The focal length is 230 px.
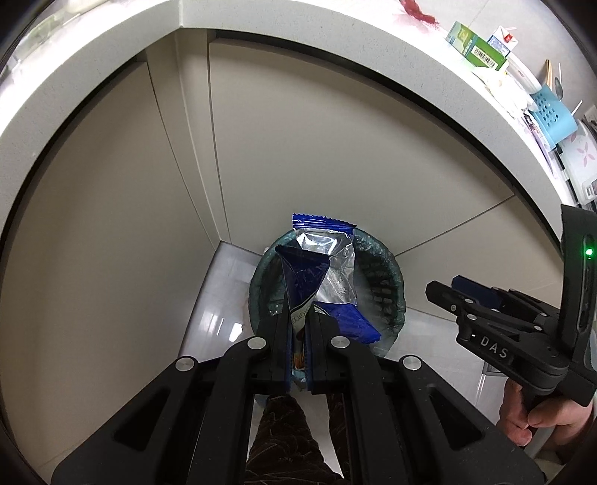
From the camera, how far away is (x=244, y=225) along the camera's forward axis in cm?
57.4

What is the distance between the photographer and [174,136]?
0.823ft

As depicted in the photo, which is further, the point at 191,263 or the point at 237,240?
the point at 237,240

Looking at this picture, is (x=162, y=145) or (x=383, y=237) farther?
(x=383, y=237)

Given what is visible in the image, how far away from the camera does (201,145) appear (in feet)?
1.026

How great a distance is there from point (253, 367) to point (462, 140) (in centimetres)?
25.4

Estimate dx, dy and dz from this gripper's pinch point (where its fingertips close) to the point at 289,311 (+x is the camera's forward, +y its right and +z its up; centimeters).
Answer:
(-3.4, -0.3, 0.6)

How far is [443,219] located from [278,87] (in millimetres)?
288

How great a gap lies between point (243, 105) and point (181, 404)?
0.891ft

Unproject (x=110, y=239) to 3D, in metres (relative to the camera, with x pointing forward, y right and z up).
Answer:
(0.194, -0.207, 0.007)

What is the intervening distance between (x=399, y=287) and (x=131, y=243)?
443 mm

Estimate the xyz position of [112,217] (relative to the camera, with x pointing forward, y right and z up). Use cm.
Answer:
(18.8, -19.8, 3.0)

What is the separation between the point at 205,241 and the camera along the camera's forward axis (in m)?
0.601

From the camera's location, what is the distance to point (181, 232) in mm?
411

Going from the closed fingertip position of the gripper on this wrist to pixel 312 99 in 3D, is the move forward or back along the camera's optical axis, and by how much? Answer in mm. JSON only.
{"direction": "forward", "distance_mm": 66}

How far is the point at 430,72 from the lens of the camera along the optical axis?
0.112 meters

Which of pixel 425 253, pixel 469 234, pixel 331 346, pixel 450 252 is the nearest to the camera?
pixel 331 346

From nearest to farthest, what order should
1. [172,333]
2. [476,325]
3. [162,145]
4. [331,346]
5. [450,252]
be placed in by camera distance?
[331,346], [476,325], [162,145], [450,252], [172,333]

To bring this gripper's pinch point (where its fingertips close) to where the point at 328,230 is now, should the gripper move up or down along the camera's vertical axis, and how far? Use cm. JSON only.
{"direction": "up", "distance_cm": 4.5}

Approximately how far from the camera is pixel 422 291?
24.85 inches

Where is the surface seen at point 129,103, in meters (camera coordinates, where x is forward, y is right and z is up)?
(0.140, -0.156, 0.132)

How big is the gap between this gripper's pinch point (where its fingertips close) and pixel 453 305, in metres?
0.117

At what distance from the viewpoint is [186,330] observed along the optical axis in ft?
2.283

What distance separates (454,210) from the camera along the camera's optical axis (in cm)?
26.8

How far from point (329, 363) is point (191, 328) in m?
0.779

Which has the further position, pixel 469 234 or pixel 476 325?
pixel 469 234

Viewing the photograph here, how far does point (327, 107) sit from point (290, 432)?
676mm
